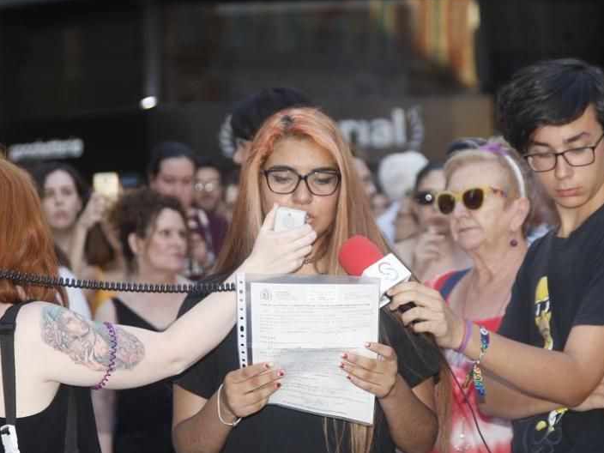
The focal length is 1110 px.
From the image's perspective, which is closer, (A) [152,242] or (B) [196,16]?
(A) [152,242]

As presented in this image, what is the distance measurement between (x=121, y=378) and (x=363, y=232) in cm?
84

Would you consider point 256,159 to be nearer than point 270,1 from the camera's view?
Yes

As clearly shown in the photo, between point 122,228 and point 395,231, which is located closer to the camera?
point 122,228

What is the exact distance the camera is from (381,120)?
17.7 meters

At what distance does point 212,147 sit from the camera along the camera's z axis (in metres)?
17.6

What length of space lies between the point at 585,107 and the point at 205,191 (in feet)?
19.1

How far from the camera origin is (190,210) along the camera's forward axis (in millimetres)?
7890

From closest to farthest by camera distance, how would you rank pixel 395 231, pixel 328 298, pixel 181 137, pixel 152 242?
pixel 328 298 → pixel 152 242 → pixel 395 231 → pixel 181 137

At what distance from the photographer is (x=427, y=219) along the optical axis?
6292 mm

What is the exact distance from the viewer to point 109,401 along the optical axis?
20.0 ft

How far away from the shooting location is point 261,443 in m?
3.18

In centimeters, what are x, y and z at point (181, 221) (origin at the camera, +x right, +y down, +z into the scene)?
(-70, -3, 645)

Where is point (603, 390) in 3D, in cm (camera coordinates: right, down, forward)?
(90, 49, 331)

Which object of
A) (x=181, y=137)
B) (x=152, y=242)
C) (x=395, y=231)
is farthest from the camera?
(x=181, y=137)

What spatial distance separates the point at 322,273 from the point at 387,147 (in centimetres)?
1436

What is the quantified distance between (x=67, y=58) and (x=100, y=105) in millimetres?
1309

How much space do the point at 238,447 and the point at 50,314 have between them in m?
0.66

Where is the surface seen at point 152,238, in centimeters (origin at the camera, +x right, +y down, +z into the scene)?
(-86, 7, 636)

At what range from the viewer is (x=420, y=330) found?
2929 mm

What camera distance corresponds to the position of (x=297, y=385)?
2983 mm

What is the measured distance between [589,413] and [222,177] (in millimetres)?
7307

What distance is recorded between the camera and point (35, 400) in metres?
3.04
